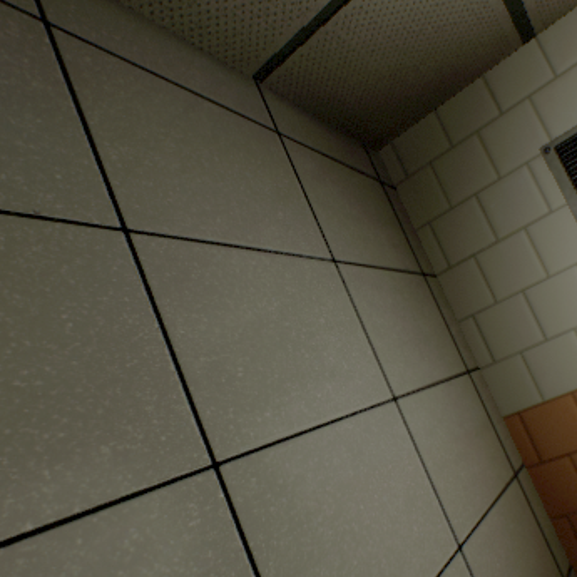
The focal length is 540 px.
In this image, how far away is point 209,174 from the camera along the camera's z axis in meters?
1.44

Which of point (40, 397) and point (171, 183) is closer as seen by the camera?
point (40, 397)

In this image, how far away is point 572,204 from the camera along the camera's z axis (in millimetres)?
2239

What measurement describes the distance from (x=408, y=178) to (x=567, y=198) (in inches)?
29.6

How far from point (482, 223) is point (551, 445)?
106 centimetres

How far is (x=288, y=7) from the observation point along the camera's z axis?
1731 mm

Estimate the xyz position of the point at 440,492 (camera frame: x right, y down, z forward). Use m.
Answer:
(0.47, 0.63, 1.56)

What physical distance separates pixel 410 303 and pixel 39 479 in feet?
5.39

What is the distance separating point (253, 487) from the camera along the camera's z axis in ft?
3.27

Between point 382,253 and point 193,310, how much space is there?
1.18 meters

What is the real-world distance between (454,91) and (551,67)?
1.34ft

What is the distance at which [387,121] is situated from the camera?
8.30 feet

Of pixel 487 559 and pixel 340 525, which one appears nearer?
pixel 340 525

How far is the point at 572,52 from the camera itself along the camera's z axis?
2289 millimetres

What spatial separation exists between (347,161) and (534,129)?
2.76 ft

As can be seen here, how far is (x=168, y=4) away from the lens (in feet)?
5.16

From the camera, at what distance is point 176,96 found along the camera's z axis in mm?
1506

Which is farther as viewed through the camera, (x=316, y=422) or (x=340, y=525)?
(x=316, y=422)

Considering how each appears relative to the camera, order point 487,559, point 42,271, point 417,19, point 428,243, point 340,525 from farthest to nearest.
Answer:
point 428,243
point 417,19
point 487,559
point 340,525
point 42,271

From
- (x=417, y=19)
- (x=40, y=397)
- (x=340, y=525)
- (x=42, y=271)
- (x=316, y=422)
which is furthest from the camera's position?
(x=417, y=19)

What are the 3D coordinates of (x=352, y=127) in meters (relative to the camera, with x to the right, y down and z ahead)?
(0.29, -0.69, 2.47)

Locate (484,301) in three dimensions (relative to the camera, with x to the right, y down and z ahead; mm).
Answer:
(921, 69, 2444)

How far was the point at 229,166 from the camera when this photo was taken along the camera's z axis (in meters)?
1.54
